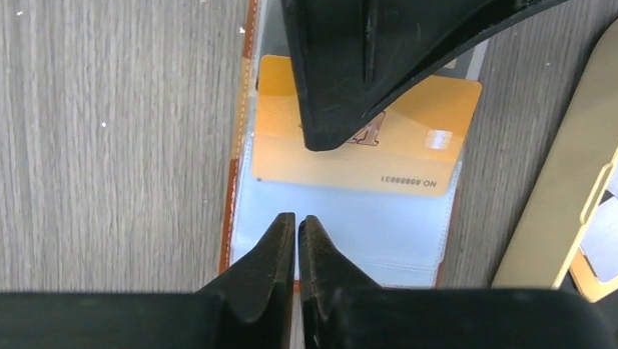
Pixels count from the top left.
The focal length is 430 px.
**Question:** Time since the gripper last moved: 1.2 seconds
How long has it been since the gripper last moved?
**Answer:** It has been 1.2 seconds since the gripper last moved.

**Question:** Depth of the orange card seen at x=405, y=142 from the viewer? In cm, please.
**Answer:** Roughly 17.8 cm.

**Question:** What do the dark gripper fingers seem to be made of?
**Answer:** They seem to be made of black plastic or rubber.

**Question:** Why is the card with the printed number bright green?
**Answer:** The card with the printed number isn't green; it is orange.

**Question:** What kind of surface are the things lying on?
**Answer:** A greyish wood-grain surface

